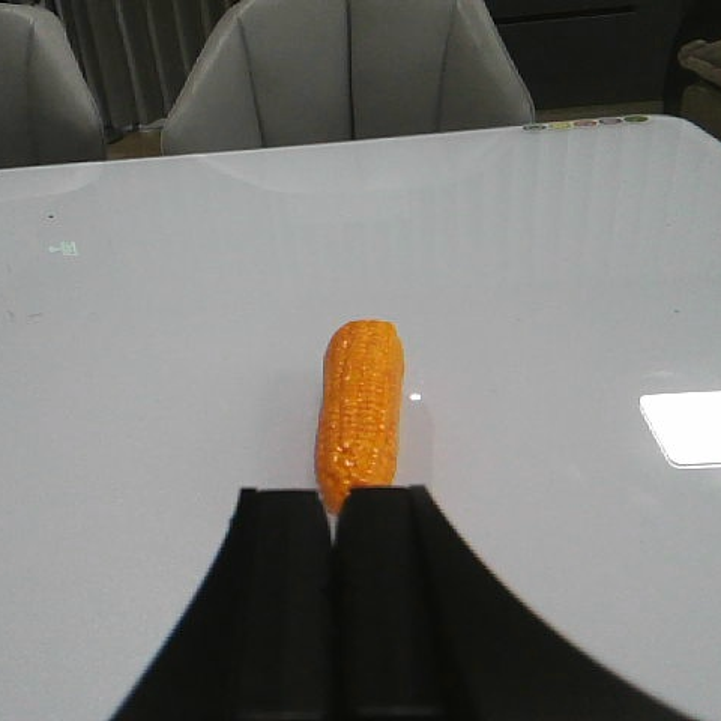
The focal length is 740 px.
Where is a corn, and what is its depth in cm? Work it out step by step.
Pixel: (358, 409)
Edge pixels: (318, 414), (400, 422)
Apparent span = sqrt((400 - 318)**2 + (422 - 414)**2) = 82 px
Actual span ~ 4.0 cm
Distance = focal length * actual span / apparent span = 740 * 4.0 / 82 = 36.1 cm
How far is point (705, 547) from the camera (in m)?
0.313
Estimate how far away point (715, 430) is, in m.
0.374
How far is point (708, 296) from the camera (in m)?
0.487
